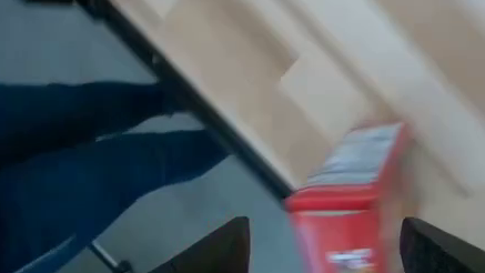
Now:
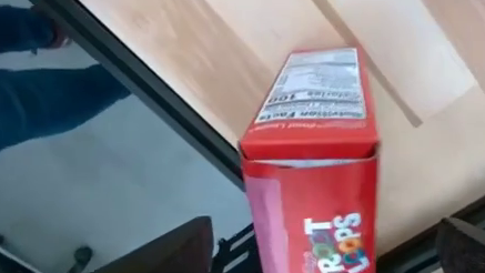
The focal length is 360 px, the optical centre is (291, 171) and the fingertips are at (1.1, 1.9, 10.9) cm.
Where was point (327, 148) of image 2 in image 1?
[342, 203]
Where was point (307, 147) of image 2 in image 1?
[329, 202]
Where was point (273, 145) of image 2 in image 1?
[308, 202]
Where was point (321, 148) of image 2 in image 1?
[337, 203]
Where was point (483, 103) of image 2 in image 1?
out of view
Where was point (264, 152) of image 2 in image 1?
[302, 206]
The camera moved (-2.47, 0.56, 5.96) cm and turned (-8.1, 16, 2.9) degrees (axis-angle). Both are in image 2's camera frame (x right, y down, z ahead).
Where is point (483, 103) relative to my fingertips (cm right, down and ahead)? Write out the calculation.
Same point in image 1: out of view, so can't triangulate
Depth: about 21.2 cm
Right of the camera = (x - centre x) * depth / focal length = (483 - 291) * 21.2 / 360 = 11.3 cm
Down from the camera = (y - centre y) * depth / focal length = (103 - 171) * 21.2 / 360 = -4.0 cm
Offset = (right, down, depth) - fingertips = (11.3, -4.0, 21.2) - (1.1, 1.9, 10.9) = (10.2, -5.9, 10.3) cm
Between the fingers? no
